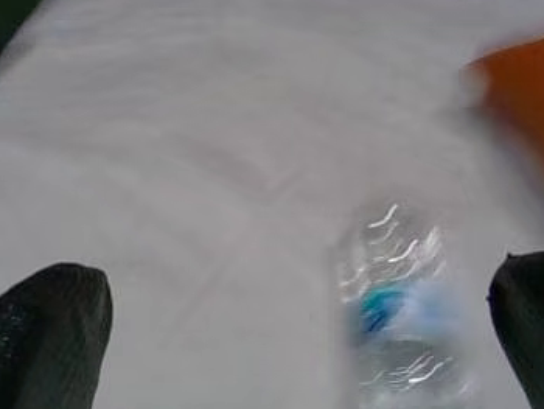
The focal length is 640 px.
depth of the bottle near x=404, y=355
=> 35.2cm
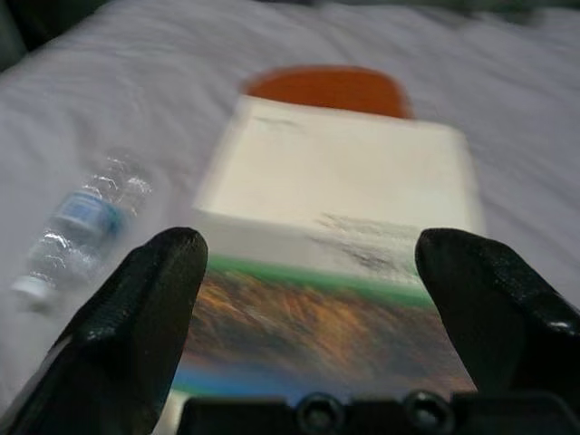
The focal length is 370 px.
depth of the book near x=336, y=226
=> 25.7cm
